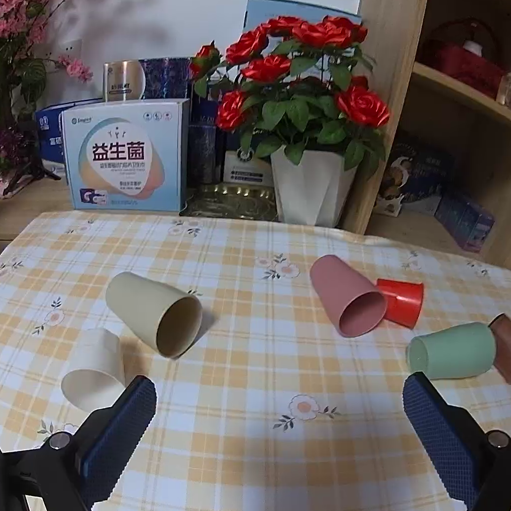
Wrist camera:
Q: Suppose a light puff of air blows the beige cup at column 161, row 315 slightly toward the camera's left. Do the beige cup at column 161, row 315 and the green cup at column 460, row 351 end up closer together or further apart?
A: further apart
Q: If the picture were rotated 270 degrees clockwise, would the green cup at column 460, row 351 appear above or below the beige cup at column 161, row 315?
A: above
